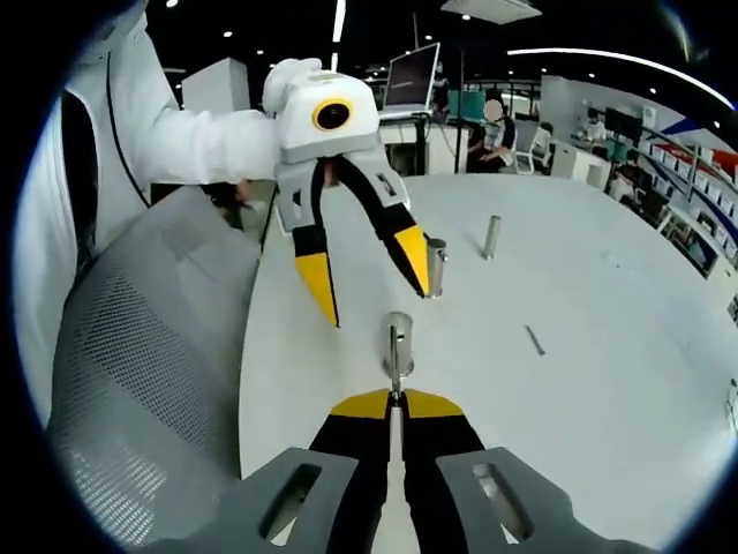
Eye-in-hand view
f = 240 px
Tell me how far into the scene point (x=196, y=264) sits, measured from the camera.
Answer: 23.6 centimetres.
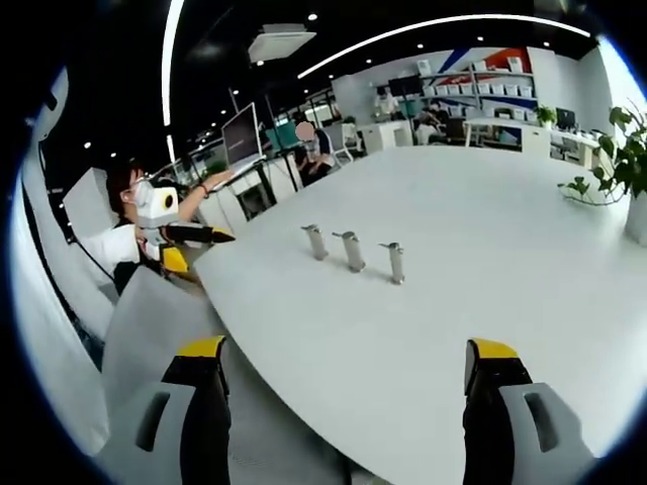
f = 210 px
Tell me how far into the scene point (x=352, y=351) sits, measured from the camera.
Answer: 22.6 centimetres.
